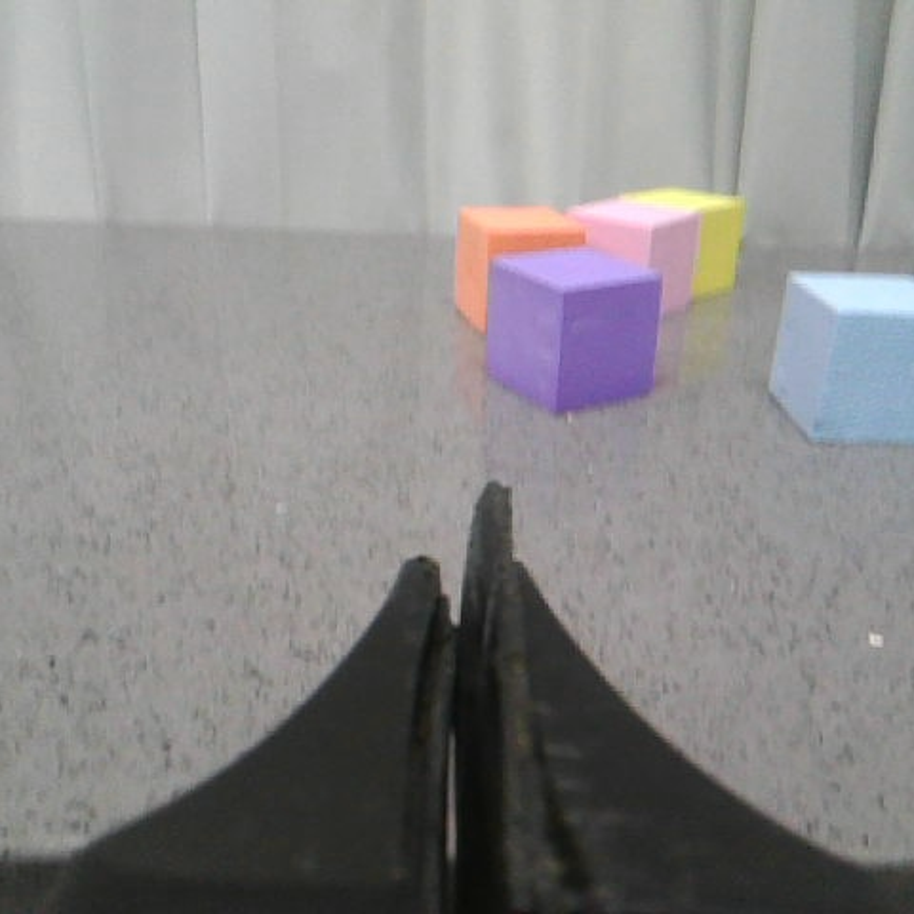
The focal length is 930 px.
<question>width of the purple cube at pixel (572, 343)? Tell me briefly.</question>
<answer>The span of the purple cube at pixel (572, 343) from edge to edge is 3.2 inches.</answer>
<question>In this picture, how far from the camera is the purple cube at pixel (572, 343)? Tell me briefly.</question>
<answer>The purple cube at pixel (572, 343) sits 16.6 inches from the camera.</answer>
